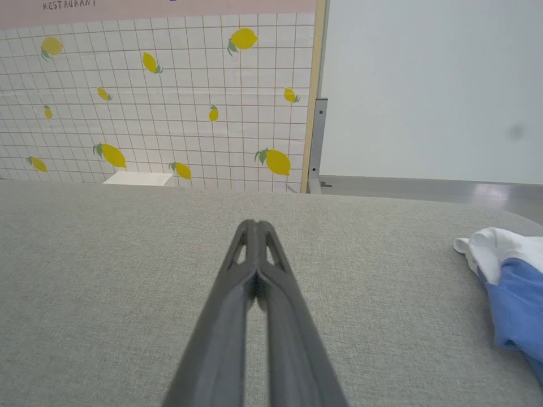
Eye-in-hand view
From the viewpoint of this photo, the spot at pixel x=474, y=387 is 7.3 in away.
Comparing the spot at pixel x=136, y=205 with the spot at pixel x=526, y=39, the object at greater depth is the spot at pixel x=526, y=39.
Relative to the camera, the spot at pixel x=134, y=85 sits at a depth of 32.5 in.
